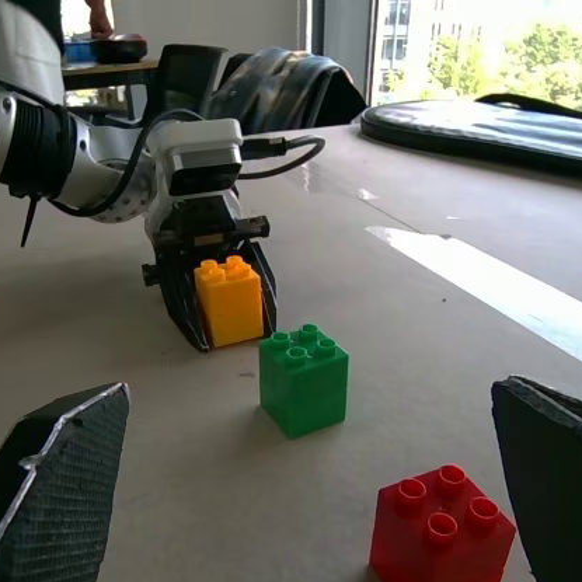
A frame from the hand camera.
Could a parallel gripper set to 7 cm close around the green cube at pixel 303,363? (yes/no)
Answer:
yes
